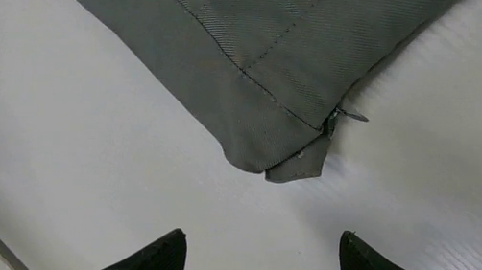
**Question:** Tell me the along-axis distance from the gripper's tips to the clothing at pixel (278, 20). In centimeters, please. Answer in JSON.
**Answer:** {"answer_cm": 8.2}

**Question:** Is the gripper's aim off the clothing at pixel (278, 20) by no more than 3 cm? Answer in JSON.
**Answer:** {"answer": false}

